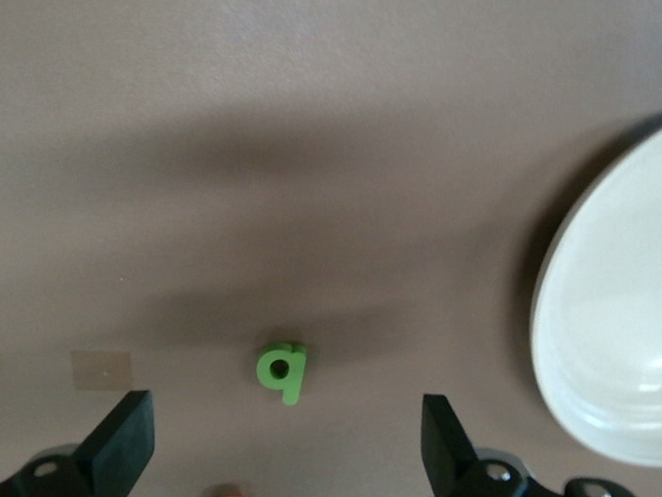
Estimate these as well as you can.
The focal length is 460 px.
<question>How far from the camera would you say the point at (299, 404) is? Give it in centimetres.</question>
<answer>25.3 centimetres</answer>
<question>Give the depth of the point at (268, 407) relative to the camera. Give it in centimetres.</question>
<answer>25.2 centimetres</answer>
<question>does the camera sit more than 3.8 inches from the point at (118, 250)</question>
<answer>yes</answer>
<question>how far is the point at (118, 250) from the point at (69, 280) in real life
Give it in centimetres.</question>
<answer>2.9 centimetres</answer>
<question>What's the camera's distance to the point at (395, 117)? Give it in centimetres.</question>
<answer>20.7 centimetres</answer>
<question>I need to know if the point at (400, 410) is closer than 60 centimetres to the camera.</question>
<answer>yes</answer>
